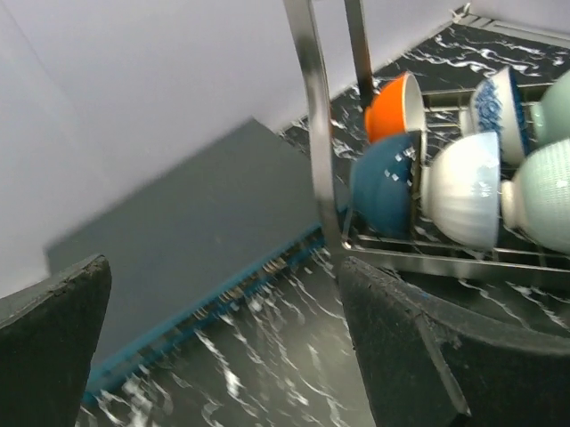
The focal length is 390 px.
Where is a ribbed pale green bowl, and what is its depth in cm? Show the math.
Position in the image: (553, 198)
Endpoints: (534, 152), (550, 248)
Span in the image = sqrt((550 - 534)**2 + (248 - 152)**2) = 97 px
Actual span ~ 9.0 cm
Distance = focal length * actual span / span in the image = 390 * 9.0 / 97 = 36.2 cm
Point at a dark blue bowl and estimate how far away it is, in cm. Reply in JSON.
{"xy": [384, 182], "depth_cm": 38.8}
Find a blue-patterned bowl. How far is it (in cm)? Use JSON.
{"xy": [496, 106], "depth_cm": 40.5}
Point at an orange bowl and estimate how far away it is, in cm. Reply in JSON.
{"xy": [387, 107], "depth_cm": 46.2}
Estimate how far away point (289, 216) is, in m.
0.528
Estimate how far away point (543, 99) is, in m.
0.412
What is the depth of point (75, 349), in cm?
11.5
